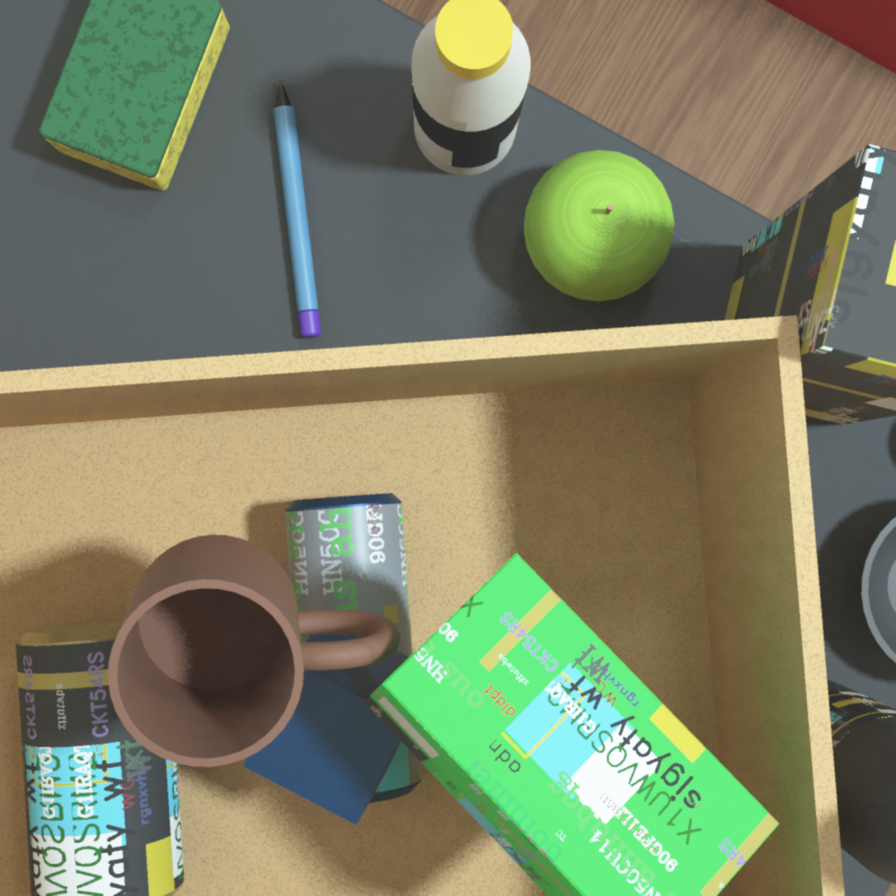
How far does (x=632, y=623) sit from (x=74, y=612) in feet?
0.864

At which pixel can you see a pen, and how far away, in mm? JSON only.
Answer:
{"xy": [296, 215], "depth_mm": 649}

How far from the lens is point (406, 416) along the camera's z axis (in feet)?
2.142

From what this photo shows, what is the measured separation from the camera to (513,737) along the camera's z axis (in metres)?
0.469

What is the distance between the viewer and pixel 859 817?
50.2cm

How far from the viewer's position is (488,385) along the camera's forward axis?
2.001ft

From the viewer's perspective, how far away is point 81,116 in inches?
24.64

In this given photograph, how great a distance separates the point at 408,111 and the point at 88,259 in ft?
0.554

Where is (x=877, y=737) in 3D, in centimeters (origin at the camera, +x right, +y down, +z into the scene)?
(16.1, 10.9, 51.5)

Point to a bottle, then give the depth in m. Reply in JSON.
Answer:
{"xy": [469, 85], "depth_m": 0.547}

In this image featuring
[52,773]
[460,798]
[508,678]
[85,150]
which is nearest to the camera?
[508,678]

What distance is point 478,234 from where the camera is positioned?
25.97 inches

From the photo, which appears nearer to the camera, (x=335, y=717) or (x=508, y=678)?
(x=508, y=678)

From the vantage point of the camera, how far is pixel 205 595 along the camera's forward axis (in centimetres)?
54.1

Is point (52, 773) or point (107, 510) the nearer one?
point (52, 773)

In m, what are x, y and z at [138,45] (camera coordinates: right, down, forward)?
(-0.141, -0.184, 0.627)

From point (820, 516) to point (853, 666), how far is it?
0.239 feet

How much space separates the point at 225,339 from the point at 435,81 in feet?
0.566

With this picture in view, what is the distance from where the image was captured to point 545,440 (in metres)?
0.654
